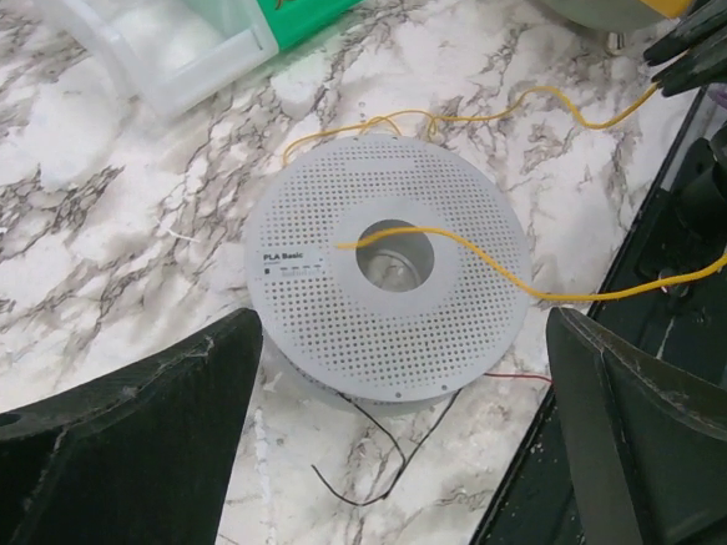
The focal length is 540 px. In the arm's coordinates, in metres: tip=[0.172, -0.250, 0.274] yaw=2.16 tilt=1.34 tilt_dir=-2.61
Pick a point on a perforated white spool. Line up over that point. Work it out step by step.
Perforated white spool: pixel (385, 322)
Where the gripper would land: (334, 442)
Gap right in the image ≈ 0.023 m
Gap up in the image ≈ 0.067 m
Image right, in the arm's axes = (cos(yaw), sin(yaw)) = (cos(2.16), sin(2.16)) = (-0.556, 0.831)
Image up, in the arm's axes = (-sin(yaw), cos(yaw)) = (-0.831, -0.556)
Move = gap right × image right + gap up × image up = 0.023 × (-0.556, 0.831) + 0.067 × (-0.831, -0.556) = (-0.068, -0.018) m
Goal = tip + move = (0.172, -0.250) + (-0.068, -0.018) = (0.104, -0.268) m
Length of the move = √((-0.068)² + (-0.018)²) = 0.070 m
Lined up already (within 0.02 m)? 0.070 ≥ 0.02, so no
